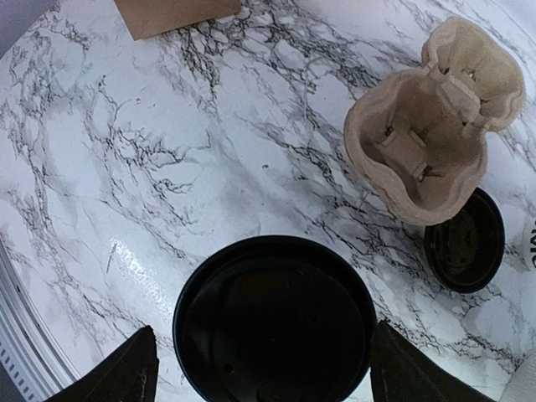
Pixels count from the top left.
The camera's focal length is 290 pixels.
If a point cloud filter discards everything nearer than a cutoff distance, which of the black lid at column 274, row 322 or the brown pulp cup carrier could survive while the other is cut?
the brown pulp cup carrier
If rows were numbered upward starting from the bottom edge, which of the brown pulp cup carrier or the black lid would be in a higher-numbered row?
the brown pulp cup carrier
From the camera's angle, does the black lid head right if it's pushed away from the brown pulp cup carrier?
no
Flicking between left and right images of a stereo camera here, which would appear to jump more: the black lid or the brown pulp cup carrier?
the black lid
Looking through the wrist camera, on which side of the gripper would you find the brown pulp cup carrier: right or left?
right
